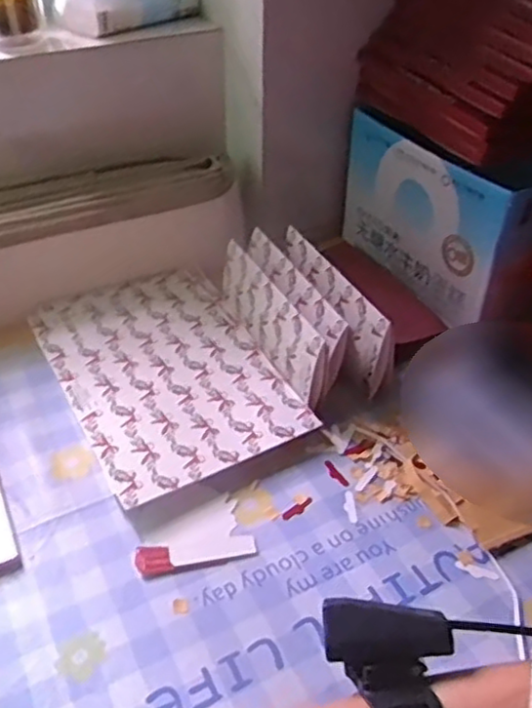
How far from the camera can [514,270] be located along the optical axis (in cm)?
62.5

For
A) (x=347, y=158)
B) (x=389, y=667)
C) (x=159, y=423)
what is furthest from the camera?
(x=347, y=158)

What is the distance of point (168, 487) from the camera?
1.704 ft

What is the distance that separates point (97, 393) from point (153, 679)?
0.245 metres

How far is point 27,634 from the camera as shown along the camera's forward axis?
45.2 cm

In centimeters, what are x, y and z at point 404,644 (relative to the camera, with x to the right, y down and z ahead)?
(7.6, 15.9, 38.1)

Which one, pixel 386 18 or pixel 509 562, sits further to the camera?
pixel 386 18

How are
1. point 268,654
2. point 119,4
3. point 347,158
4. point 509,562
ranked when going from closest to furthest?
point 268,654, point 509,562, point 119,4, point 347,158

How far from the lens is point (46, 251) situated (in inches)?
27.23

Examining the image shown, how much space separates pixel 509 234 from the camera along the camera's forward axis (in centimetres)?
60.7

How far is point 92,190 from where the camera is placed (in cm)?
68.7

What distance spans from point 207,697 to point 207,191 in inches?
18.87

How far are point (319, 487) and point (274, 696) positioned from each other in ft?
0.537

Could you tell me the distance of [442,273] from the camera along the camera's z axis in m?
0.692

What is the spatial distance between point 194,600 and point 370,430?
0.667 ft

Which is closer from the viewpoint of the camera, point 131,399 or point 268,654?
point 268,654

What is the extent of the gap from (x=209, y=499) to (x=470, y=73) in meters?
0.429

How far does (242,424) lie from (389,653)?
0.234m

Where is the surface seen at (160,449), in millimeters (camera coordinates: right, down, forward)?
(-84, 76, 550)

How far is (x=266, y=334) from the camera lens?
63.0 centimetres

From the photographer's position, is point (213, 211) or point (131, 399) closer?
point (131, 399)

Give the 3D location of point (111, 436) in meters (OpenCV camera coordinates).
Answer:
(-0.126, 0.067, 0.559)

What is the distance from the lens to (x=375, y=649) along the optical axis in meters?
0.382
